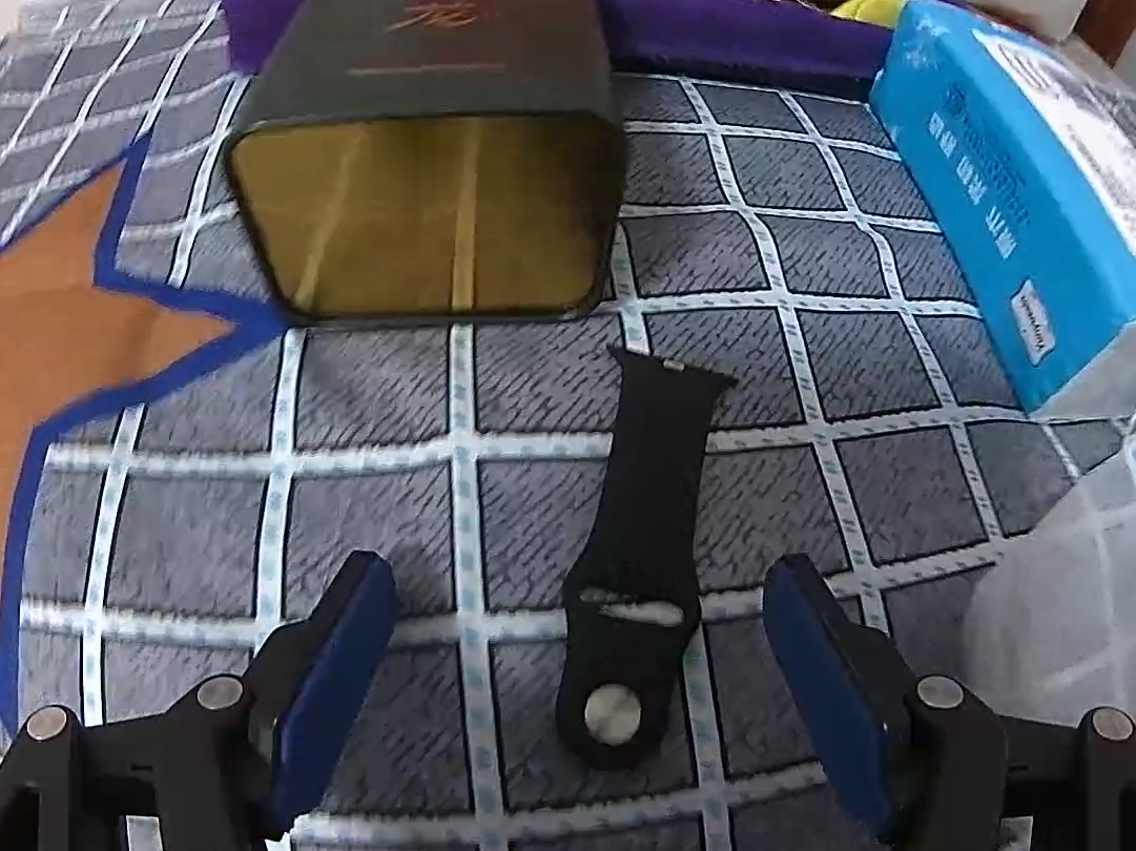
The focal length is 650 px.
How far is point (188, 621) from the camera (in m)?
0.11
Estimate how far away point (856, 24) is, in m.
0.21
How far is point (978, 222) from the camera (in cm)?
17.5
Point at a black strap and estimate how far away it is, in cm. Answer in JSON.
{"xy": [633, 594], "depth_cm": 12.5}
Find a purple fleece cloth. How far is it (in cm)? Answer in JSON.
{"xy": [697, 29], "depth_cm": 20.7}
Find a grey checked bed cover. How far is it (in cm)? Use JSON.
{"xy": [779, 252], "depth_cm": 17.7}
